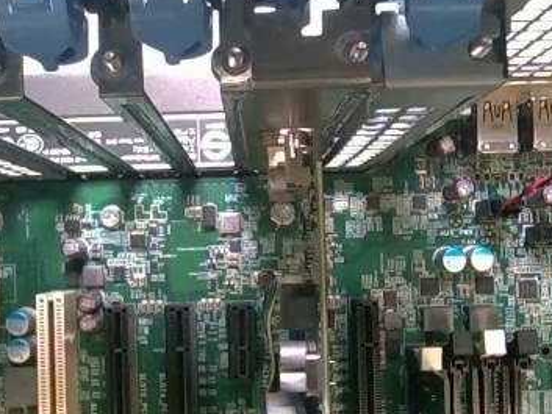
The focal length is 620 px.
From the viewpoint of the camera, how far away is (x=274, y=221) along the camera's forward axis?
0.21 metres

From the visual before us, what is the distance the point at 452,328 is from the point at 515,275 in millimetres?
29

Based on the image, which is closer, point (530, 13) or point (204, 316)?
point (530, 13)

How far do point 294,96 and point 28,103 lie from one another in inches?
1.87

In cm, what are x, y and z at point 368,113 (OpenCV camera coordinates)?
(1.8, -1.8, 12.1)

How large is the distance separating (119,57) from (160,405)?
140 millimetres

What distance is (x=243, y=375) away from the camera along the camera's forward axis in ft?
0.67

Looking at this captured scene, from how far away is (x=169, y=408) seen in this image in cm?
20.4

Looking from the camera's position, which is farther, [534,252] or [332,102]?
[534,252]

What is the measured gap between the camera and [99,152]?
169 mm

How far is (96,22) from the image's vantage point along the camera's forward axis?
101 mm

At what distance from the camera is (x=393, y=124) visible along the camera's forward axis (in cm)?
13.3

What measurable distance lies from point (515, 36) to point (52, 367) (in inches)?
6.44

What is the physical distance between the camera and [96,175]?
20.8 cm

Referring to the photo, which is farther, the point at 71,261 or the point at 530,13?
the point at 71,261

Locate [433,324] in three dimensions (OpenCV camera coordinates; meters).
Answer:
(0.053, 0.040, 0.209)

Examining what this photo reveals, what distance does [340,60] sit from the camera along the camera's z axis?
102mm
